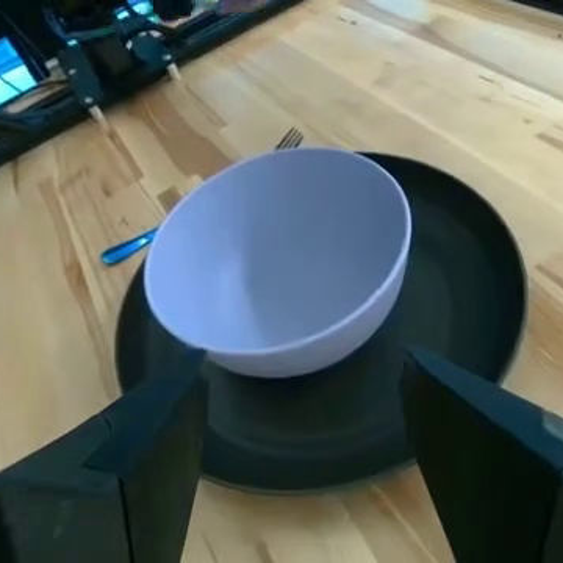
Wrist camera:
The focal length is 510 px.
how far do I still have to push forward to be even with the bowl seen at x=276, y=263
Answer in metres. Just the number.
0.240
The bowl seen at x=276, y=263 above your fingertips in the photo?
yes
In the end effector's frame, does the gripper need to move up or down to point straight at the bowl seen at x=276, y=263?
down
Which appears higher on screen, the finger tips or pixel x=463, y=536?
the finger tips
